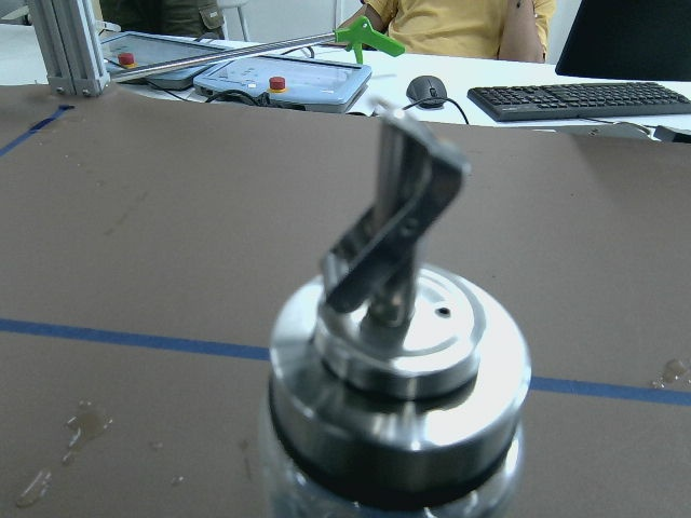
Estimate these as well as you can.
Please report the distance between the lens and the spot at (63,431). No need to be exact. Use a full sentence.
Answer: The distance from the camera to the spot at (63,431) is 26 centimeters.
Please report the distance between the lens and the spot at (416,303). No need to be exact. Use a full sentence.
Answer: The distance from the camera to the spot at (416,303) is 10 centimeters.
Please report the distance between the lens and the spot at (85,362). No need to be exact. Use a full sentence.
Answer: The distance from the camera to the spot at (85,362) is 30 centimeters.
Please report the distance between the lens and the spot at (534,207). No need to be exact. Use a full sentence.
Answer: The distance from the camera to the spot at (534,207) is 47 centimeters.
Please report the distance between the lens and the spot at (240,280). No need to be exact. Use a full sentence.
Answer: The distance from the camera to the spot at (240,280) is 37 centimeters.
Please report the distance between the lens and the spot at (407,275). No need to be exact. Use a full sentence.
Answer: The distance from the camera to the spot at (407,275) is 9 centimeters.
